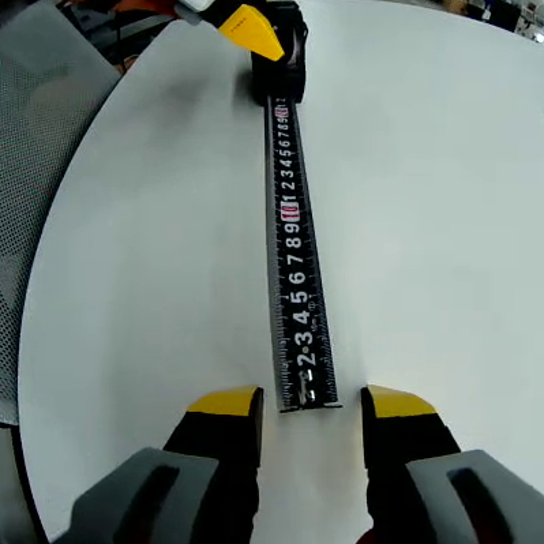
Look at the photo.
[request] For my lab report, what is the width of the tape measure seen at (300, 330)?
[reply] ~2.4 centimeters
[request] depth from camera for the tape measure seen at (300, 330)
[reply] ~12.6 centimeters
